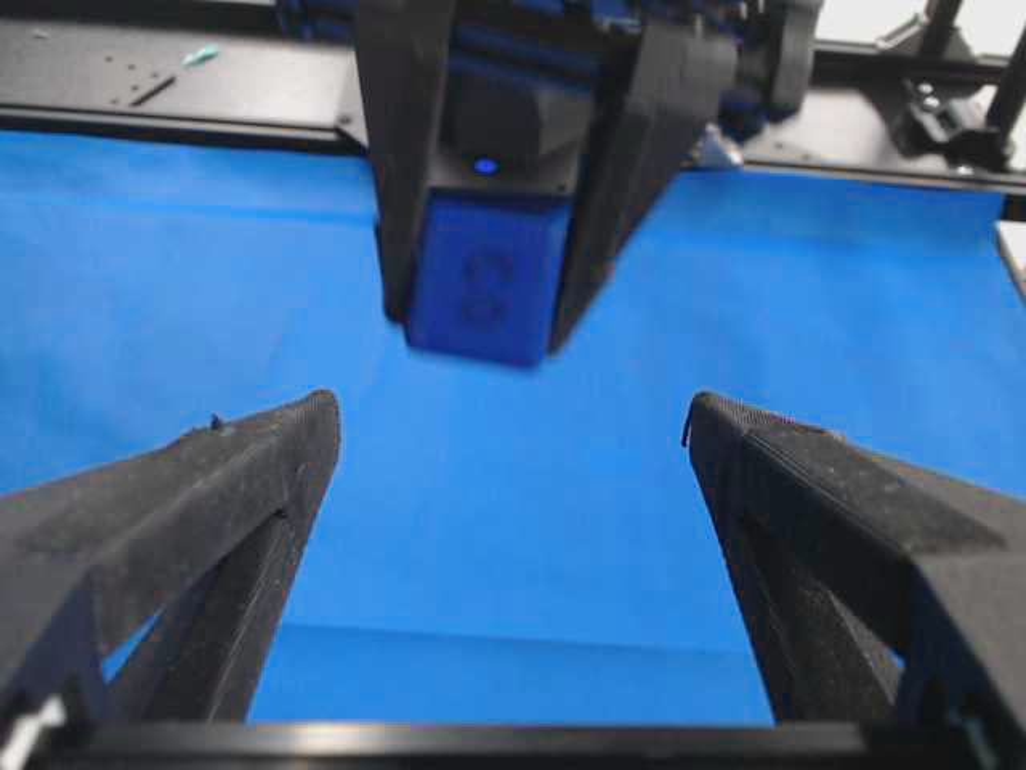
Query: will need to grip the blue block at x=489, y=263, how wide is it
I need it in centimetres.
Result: The width of the blue block at x=489, y=263 is 2.9 cm.
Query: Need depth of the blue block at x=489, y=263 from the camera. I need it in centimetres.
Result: The camera is separated from the blue block at x=489, y=263 by 20.8 cm.
